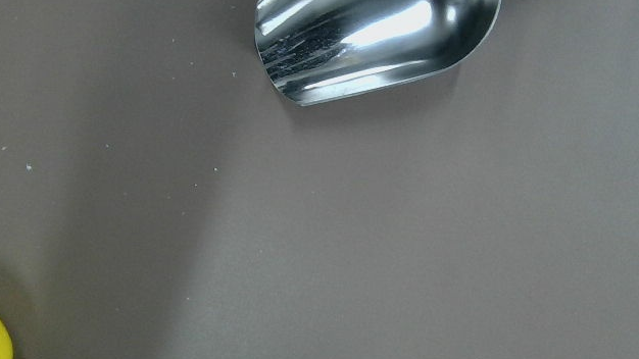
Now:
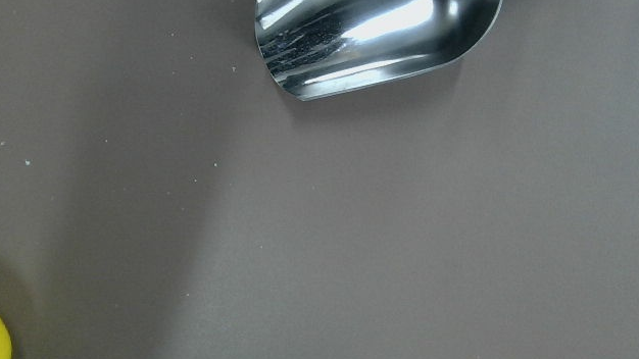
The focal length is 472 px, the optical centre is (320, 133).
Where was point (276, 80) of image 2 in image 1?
[275, 85]
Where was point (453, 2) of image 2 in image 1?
[451, 8]
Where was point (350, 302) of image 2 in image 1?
[349, 306]
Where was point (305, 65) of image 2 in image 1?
[305, 71]
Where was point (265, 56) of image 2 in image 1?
[265, 62]
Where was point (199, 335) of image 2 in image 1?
[199, 338]
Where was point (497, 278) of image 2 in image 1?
[495, 282]
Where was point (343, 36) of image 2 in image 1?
[343, 41]
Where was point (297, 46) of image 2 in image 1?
[297, 51]
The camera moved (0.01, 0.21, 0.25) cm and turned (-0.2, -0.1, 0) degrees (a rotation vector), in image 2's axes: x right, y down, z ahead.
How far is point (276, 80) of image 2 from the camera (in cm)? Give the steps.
Match in image 1: (275, 85)
Lens distortion: small
With the camera's turn undone = (275, 85) rotated by (0.2, 0.1, 0) degrees = (276, 83)
Parallax in y = 83 - 80 = 3 px, too small to triangulate
Depth ~ 29.9 cm
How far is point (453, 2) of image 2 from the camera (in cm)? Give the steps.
Match in image 1: (451, 8)
Lens distortion: small
With the camera's turn undone = (451, 8) rotated by (0.2, 0.1, 0) degrees = (452, 6)
Parallax in y = 6 - 2 = 4 px, too small to triangulate
Depth ~ 28.0 cm
